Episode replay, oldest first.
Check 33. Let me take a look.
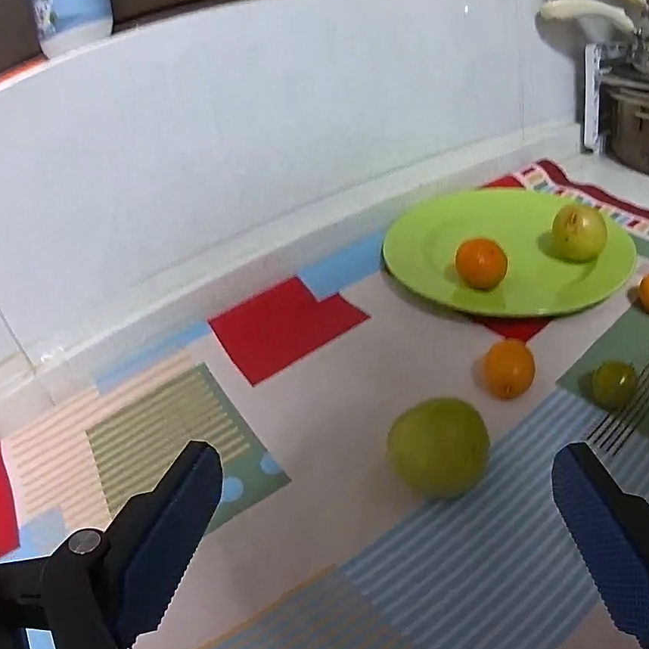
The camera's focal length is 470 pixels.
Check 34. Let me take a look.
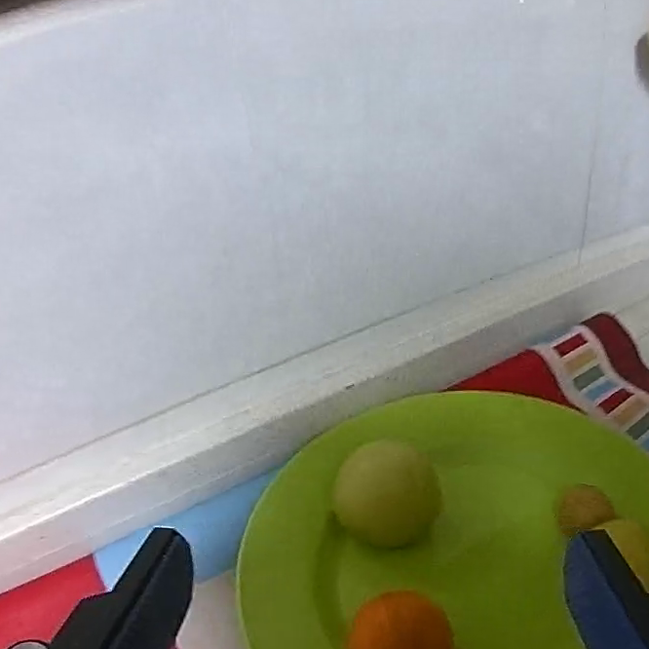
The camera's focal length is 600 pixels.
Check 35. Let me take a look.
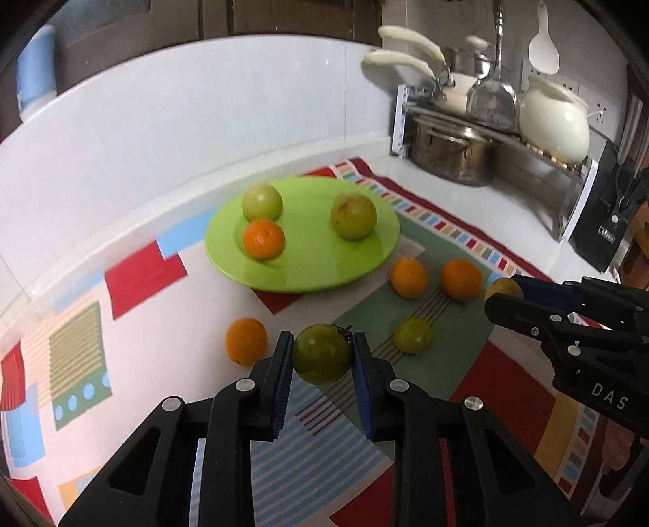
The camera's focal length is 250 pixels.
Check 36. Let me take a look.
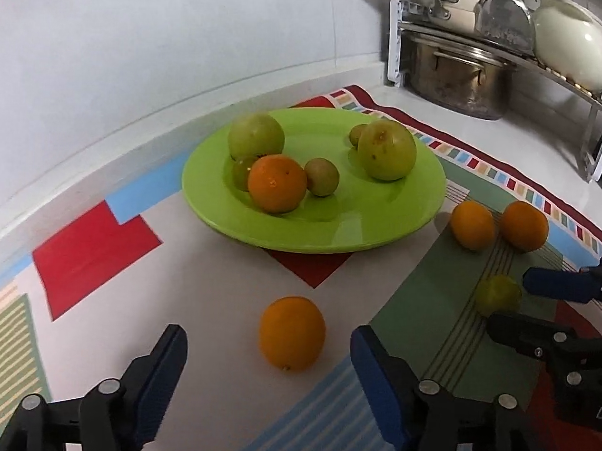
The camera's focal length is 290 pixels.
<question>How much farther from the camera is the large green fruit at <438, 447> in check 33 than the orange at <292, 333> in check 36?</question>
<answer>3.1 in</answer>
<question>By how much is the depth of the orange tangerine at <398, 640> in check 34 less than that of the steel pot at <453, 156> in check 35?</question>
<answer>6.4 in</answer>
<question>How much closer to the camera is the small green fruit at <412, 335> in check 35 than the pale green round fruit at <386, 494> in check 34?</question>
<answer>3.8 in</answer>
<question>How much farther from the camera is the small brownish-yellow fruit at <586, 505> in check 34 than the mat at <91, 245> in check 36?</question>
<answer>2.5 in</answer>
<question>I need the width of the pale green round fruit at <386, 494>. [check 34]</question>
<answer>Around 2.0 in</answer>
